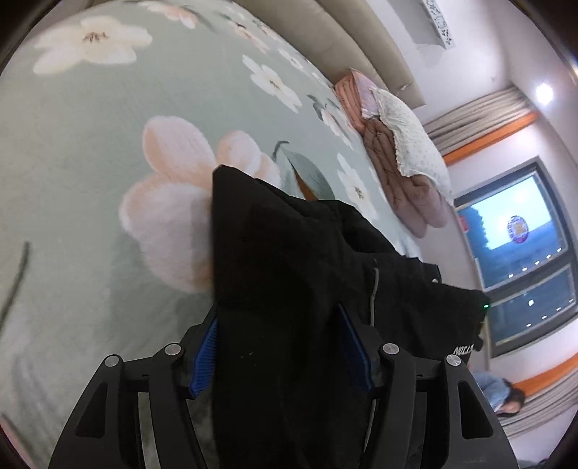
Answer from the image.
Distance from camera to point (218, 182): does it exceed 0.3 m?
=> No.
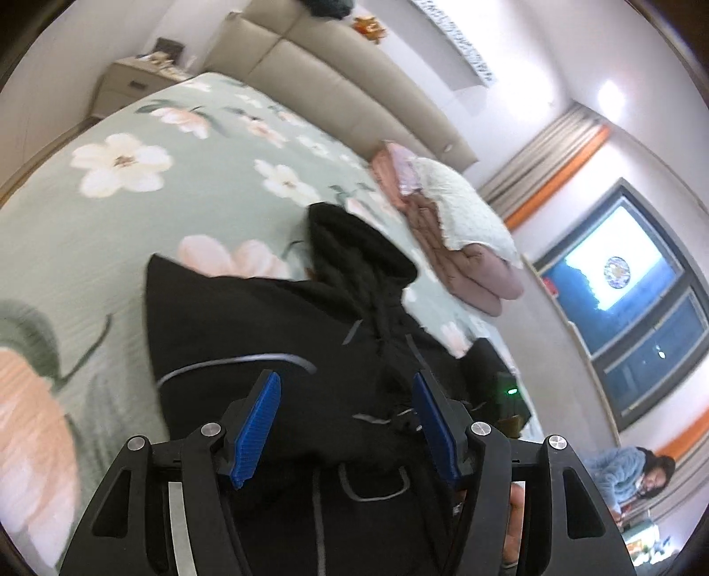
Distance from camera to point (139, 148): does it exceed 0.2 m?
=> Yes.
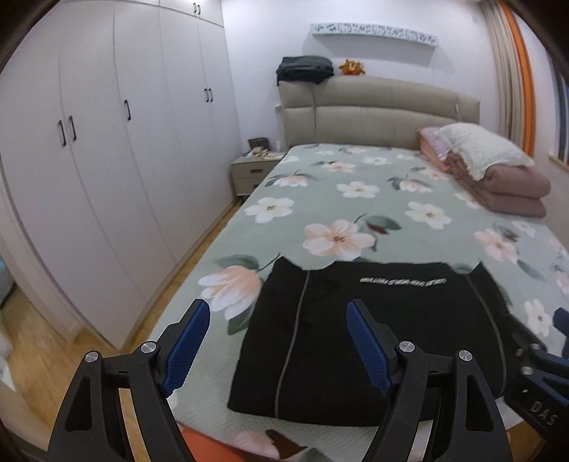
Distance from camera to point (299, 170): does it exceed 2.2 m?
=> No.
